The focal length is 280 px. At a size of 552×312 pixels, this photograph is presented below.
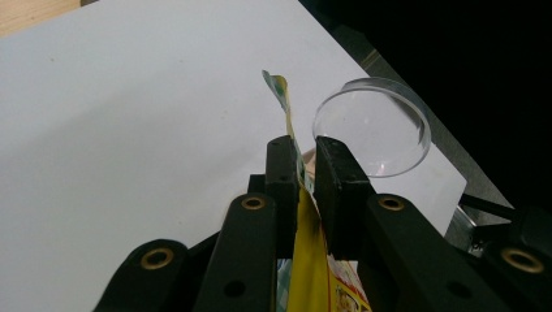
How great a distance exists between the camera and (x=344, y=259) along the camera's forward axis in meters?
0.086

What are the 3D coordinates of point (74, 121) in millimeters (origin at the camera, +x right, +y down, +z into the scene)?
(-187, -32, 260)

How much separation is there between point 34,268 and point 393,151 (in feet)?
0.943

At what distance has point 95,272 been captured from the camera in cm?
23.0

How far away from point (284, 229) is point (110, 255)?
0.221 m

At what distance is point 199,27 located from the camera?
0.346 metres

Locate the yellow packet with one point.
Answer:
(306, 259)

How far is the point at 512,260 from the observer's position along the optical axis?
63 mm

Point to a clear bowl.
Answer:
(372, 128)

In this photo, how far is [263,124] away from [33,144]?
0.718 feet

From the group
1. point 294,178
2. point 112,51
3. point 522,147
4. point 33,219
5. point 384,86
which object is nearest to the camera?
point 294,178

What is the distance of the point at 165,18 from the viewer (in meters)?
0.332

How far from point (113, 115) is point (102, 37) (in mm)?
91

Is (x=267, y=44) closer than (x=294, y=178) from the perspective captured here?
No

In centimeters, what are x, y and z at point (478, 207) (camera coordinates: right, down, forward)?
(91.3, 23.1, 126.5)

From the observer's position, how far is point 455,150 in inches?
58.54

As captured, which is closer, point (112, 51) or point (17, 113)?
point (17, 113)

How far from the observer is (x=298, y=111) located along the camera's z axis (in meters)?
0.364

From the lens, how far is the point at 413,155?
0.647 ft
